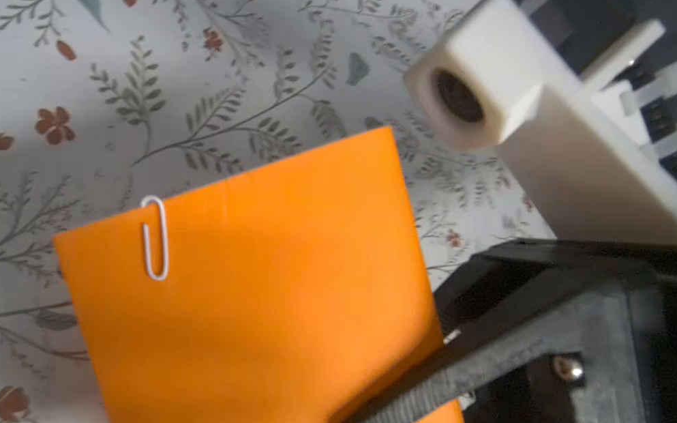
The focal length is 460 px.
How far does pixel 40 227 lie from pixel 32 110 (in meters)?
0.049

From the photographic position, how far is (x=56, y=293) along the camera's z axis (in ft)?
0.530

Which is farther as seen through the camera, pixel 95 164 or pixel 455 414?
pixel 95 164

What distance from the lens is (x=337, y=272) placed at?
0.138 m

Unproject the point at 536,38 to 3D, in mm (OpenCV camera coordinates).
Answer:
(50, -41, 145)

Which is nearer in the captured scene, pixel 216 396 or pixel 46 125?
pixel 216 396

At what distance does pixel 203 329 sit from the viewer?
4.89 inches

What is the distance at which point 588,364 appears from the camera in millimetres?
133

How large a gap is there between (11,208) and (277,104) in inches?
6.39

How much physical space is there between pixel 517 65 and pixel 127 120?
16.0 cm

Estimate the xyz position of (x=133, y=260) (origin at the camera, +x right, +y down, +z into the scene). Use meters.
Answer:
(-0.057, 0.013, 0.119)

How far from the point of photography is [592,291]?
0.435ft

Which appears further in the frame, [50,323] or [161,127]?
[161,127]

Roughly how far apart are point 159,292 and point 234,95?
0.535 ft

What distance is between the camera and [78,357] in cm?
15.9

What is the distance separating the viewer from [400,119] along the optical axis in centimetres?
36.8

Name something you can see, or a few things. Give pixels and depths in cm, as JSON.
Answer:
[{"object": "white paperclip", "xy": [155, 239], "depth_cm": 12.2}]

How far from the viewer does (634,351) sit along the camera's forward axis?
0.133m
